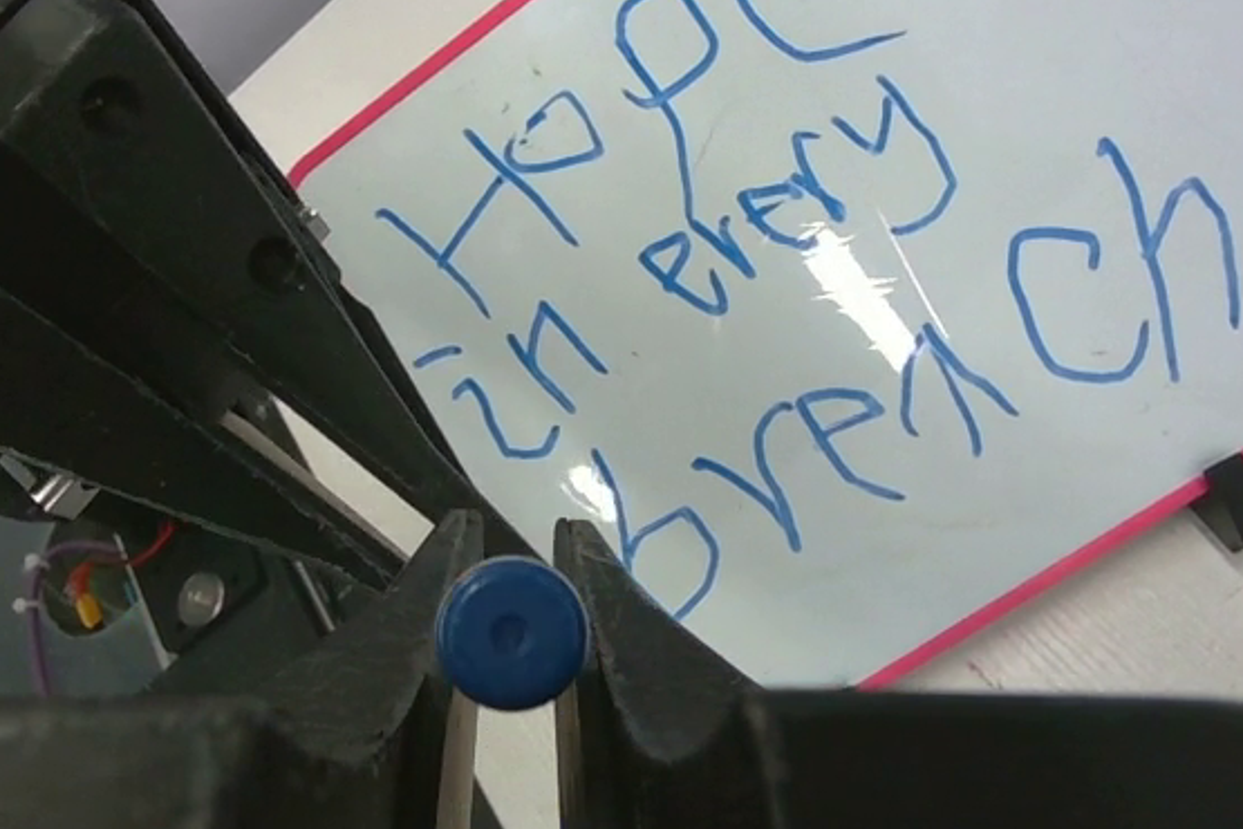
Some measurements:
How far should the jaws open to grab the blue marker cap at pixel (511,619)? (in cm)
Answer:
1.4 centimeters
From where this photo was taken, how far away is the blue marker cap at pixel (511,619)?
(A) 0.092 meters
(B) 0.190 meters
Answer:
A
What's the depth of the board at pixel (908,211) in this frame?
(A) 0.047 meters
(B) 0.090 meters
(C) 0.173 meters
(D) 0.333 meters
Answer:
D
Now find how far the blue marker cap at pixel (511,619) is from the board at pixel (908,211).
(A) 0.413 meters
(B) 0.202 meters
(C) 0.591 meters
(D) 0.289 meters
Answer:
D
